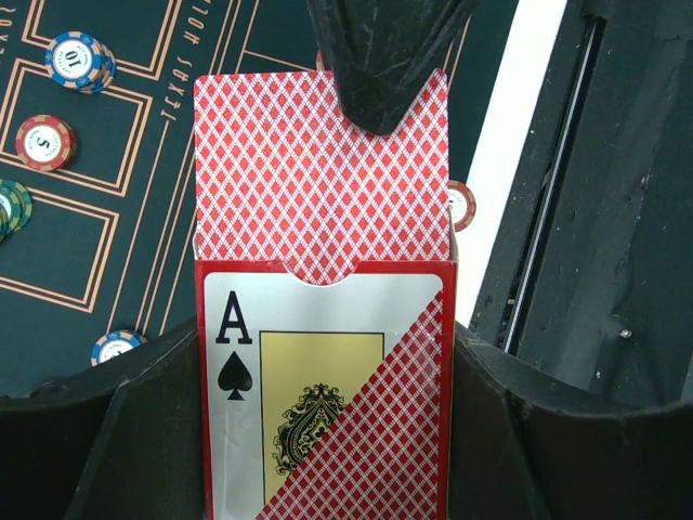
Input: In terms of distance from the camera, by what margin does point column 95, row 328 exceed point column 376, row 249?
Output: 216 mm
Input: What distance separates point column 502, row 113 from the camera?
Output: 324 mm
Input: Is it point column 396, row 33 or point column 531, row 295 that's closer to the camera?
Output: point column 396, row 33
Input: Which one is closer up, point column 175, row 80 or point column 601, row 410?
Output: point column 601, row 410
Input: If you stretched a string from point column 95, row 328 straight to point column 175, row 80, how long would it be?
Output: 198 mm
Input: how far point column 601, row 410 from point column 376, row 249
Output: 58 mm
Input: Point column 396, row 33 and point column 502, row 113: distance?
Output: 272 mm
